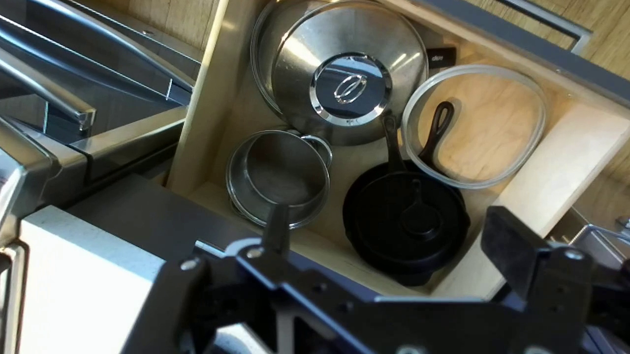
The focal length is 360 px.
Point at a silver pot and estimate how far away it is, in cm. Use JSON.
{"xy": [278, 177], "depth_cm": 82.7}
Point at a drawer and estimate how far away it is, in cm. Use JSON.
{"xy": [566, 167], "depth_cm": 59.5}
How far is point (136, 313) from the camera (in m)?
0.428
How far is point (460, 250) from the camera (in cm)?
77.2
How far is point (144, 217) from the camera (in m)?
0.500
